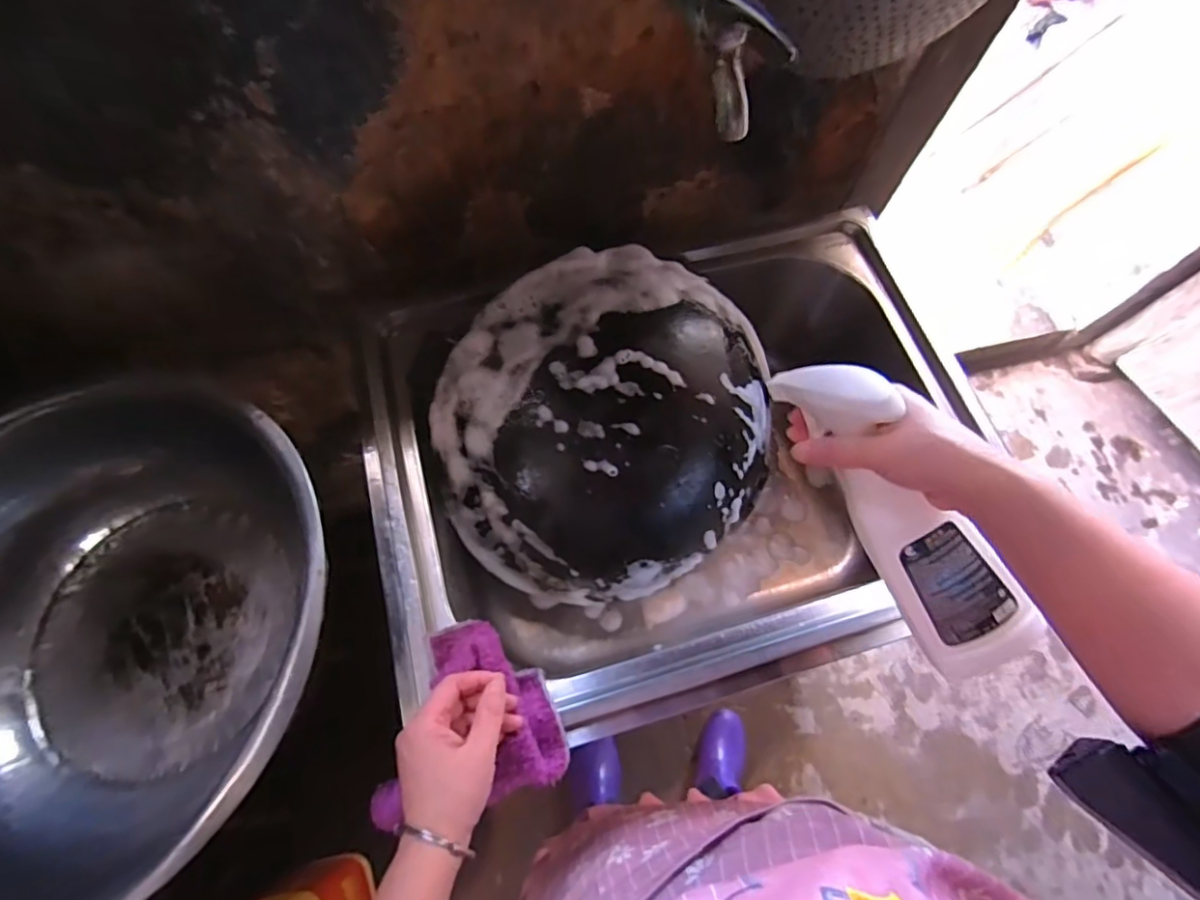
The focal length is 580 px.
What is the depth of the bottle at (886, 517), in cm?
40.6
